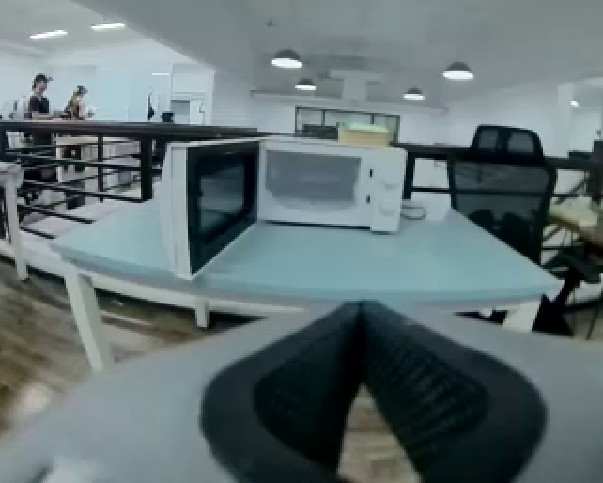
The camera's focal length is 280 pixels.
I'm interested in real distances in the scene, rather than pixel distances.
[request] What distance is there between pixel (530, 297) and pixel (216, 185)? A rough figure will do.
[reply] ~78 centimetres
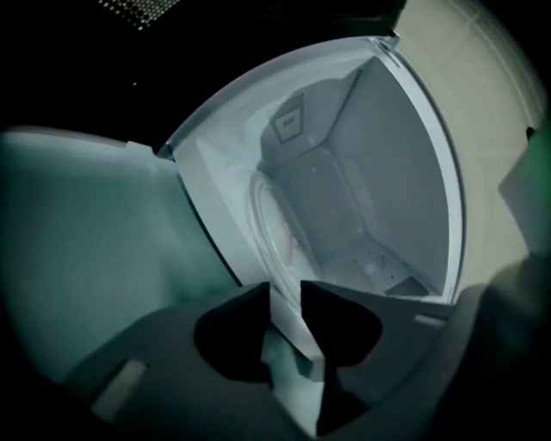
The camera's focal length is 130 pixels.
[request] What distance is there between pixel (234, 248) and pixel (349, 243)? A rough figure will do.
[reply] ~35 centimetres
